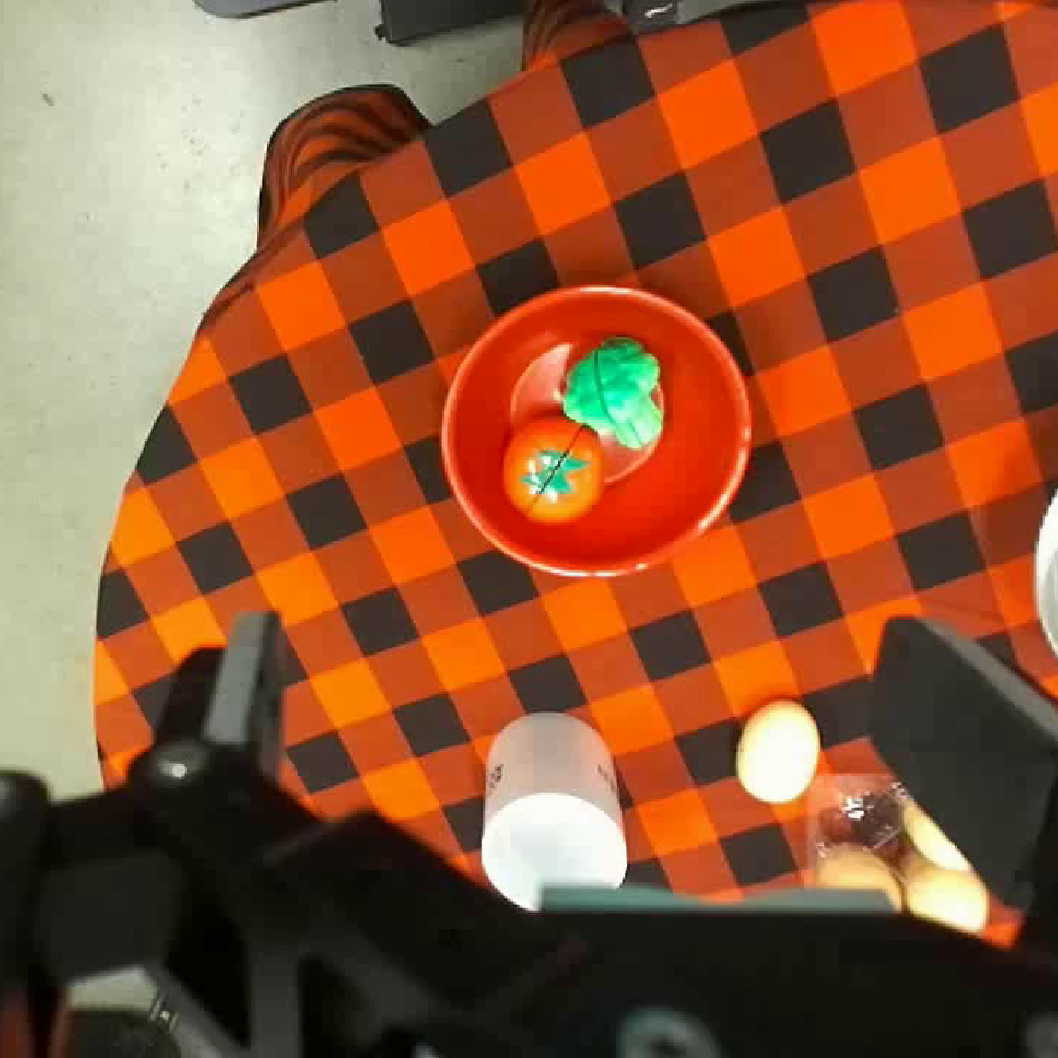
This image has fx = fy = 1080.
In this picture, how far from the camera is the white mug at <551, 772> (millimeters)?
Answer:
647 mm.
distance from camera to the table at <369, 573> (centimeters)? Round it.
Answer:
71 cm.
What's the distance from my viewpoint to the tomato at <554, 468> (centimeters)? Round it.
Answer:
63 cm.
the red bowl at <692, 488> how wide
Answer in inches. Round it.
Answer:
7 in.
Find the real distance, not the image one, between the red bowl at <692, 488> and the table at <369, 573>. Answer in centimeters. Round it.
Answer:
21 cm.
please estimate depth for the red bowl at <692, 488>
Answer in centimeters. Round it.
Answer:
62 cm.
